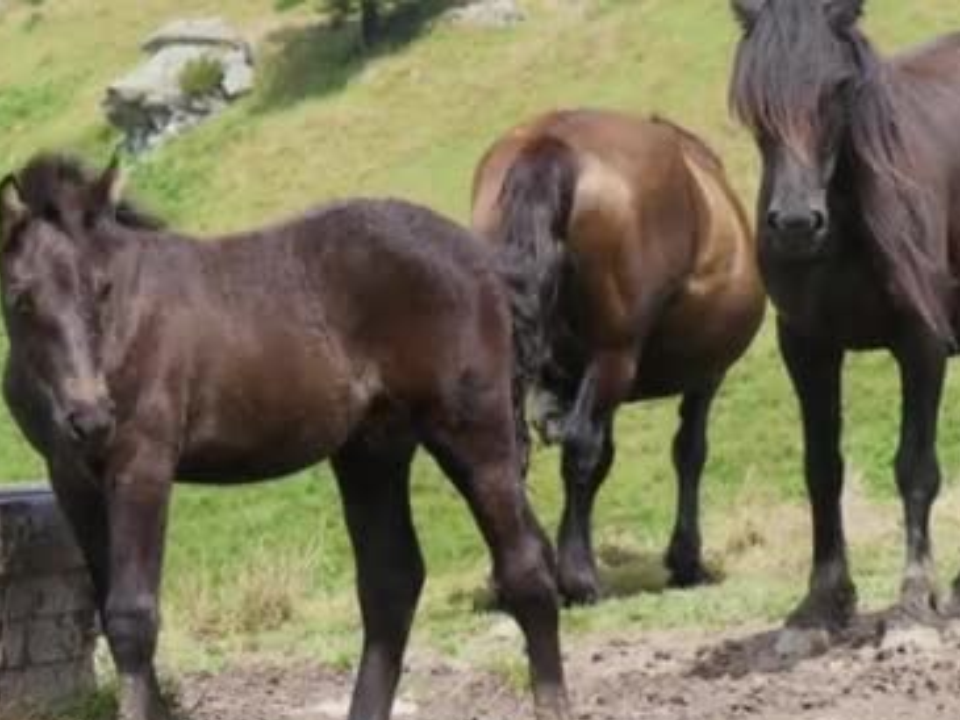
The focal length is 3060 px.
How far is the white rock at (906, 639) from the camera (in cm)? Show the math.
Opposite edges: (878, 642), (941, 636)
Real size ≈ 26.8 cm
Size in pixels = sqrt((941 - 878)^2 + (642 - 636)^2) = 63 px
Distance from the camera = focal length * real size / size in pixels = 3060 * 26.8 / 63 = 1301.7 cm
